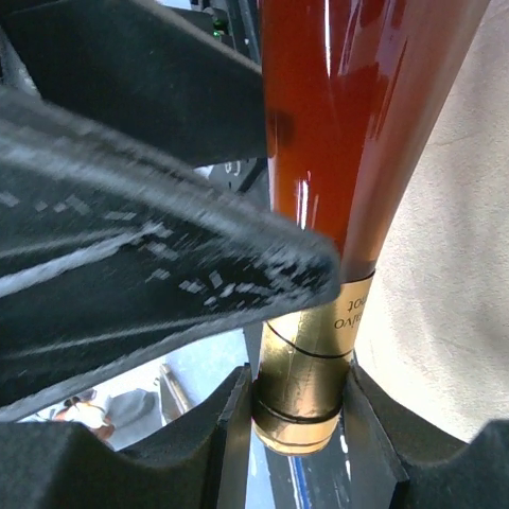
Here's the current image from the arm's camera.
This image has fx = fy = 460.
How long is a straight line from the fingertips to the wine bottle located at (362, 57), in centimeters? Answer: Something like 9.6 centimeters.
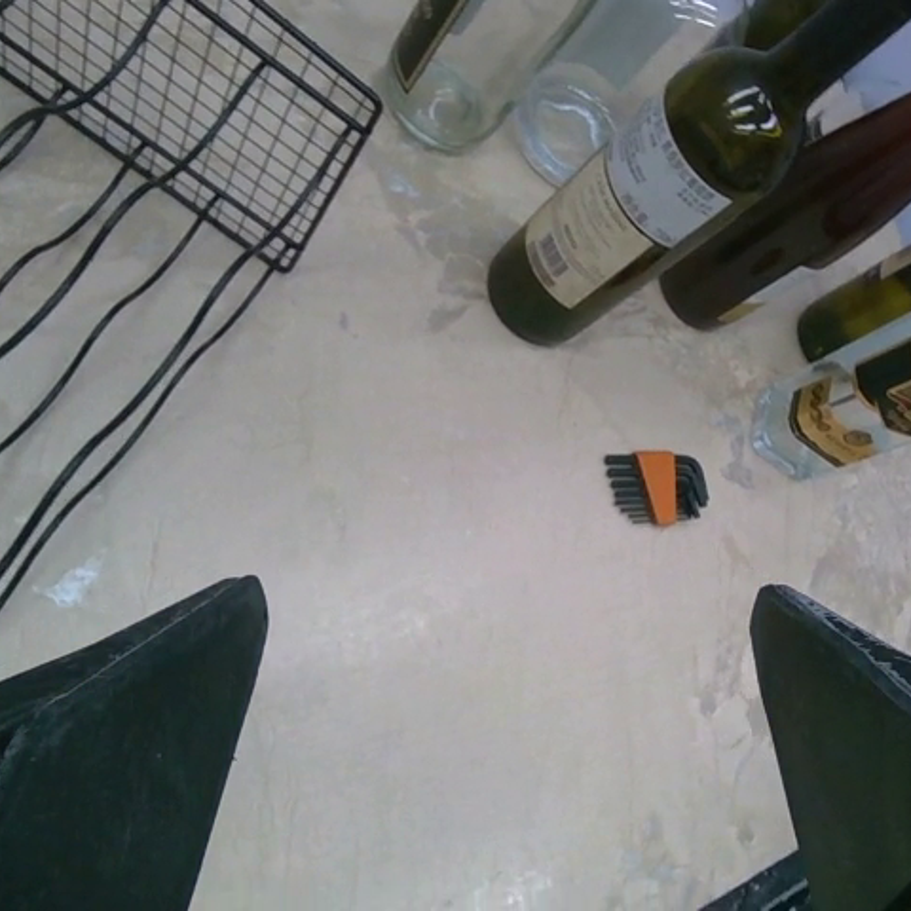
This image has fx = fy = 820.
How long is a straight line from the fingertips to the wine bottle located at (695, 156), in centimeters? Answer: Something like 29.2 centimeters.
